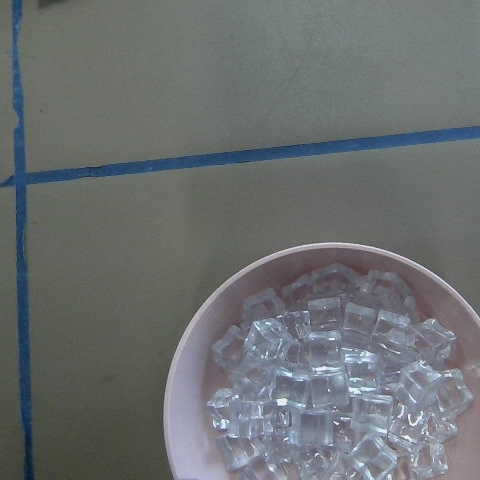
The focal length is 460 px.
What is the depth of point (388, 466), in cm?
30.3
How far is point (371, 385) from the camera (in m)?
0.309
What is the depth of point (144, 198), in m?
0.388
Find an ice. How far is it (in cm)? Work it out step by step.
Pixel: (362, 364)
Edge pixels: (360, 351), (366, 392)
Apparent size = sqrt((366 - 360)^2 + (392 - 351)^2) = 41 px
Real size: about 2.8 cm
Distance = focal length * real size / apparent size = 460 * 2.8 / 41 = 31.4 cm
